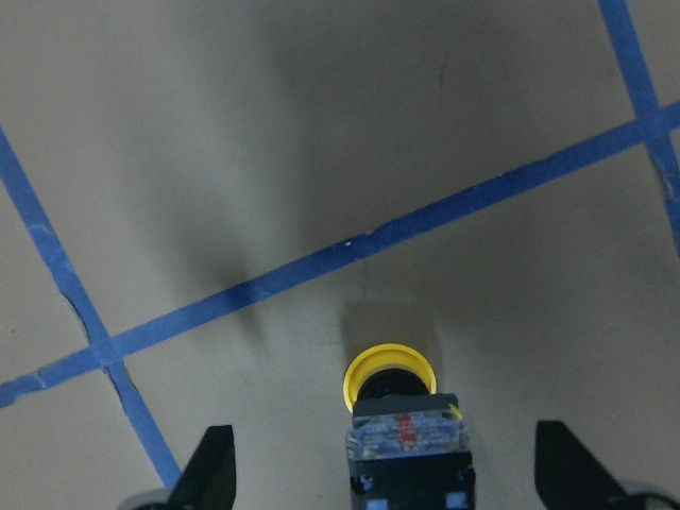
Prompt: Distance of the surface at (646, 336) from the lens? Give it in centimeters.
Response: 20.9 centimeters.

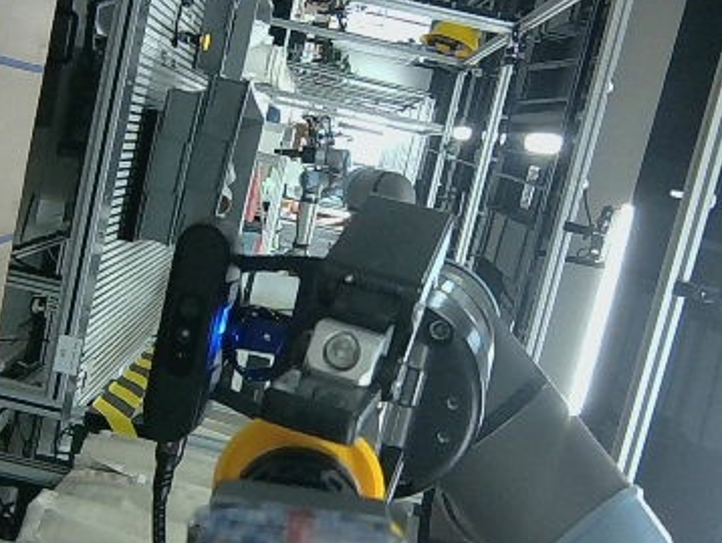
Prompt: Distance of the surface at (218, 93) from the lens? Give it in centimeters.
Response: 214.6 centimeters.

